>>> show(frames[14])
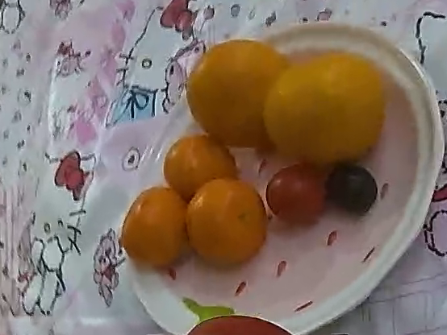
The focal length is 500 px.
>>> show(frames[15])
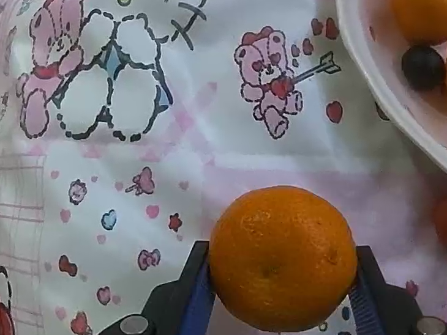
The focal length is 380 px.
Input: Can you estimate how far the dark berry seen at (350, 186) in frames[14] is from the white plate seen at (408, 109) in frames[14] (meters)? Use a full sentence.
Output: Taking depth into account, the white plate seen at (408, 109) in frames[14] and the dark berry seen at (350, 186) in frames[14] are 0.05 metres apart.
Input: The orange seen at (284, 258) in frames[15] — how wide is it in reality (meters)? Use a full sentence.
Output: The physical width of the orange seen at (284, 258) in frames[15] comes out to 0.04 metres.
